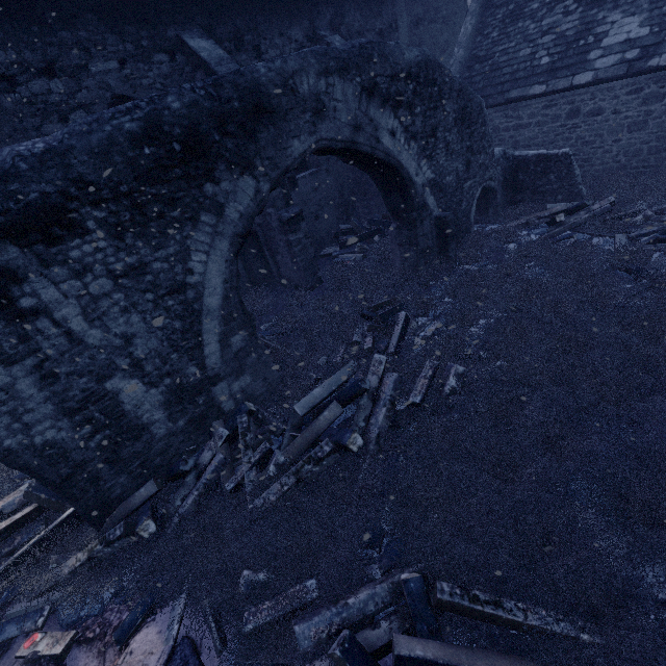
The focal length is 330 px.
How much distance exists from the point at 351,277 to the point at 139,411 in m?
6.09

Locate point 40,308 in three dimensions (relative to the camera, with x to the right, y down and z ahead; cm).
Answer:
(-309, -26, 352)

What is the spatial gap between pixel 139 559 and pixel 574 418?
224 inches

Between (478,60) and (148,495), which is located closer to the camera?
(148,495)

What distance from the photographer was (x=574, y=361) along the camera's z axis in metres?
4.75

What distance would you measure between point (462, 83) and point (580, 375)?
6.55m

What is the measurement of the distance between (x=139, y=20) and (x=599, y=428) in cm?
1060

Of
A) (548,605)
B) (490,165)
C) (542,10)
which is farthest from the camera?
(542,10)

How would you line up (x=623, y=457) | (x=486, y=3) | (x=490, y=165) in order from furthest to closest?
(x=486, y=3)
(x=490, y=165)
(x=623, y=457)

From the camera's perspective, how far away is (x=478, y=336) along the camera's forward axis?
19.7 feet

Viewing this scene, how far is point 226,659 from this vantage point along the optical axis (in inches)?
127

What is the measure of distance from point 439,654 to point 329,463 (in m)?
2.10

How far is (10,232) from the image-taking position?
321 cm

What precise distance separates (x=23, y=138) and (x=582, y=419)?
9817mm

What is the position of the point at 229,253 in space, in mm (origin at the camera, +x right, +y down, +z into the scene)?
(-1483, -1140, 4770)

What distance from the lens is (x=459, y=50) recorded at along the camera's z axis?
39.0 feet

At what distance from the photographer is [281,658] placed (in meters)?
2.90

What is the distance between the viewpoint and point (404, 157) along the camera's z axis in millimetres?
6605

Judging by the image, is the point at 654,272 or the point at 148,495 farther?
the point at 654,272

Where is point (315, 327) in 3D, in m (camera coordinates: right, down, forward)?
(-0.38, -0.13, 7.29)

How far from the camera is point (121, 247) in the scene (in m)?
3.89

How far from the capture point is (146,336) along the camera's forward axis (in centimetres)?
432

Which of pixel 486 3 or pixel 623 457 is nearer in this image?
pixel 623 457
